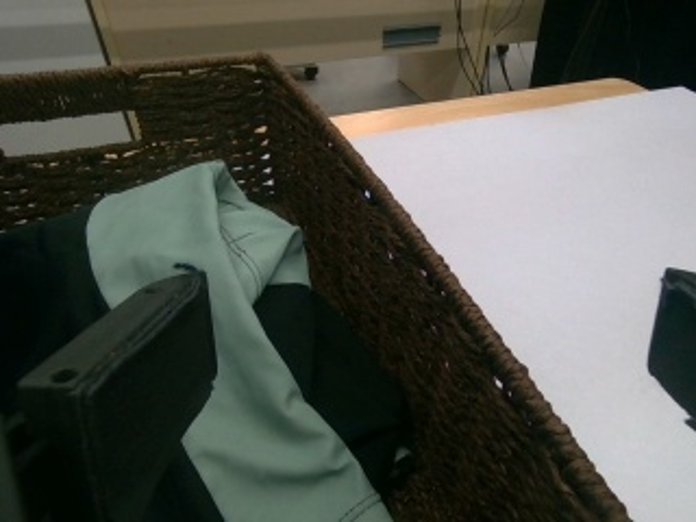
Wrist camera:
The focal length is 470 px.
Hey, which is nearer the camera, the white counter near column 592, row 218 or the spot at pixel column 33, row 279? the spot at pixel column 33, row 279
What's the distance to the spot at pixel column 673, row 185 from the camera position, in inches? 16.9 in
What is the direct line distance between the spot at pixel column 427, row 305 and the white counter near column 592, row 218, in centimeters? 28.8 cm
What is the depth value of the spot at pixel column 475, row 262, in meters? 0.348 m
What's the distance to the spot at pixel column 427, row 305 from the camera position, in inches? 6.7 in
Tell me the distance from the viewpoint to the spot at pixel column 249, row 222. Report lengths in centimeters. 24.0 cm
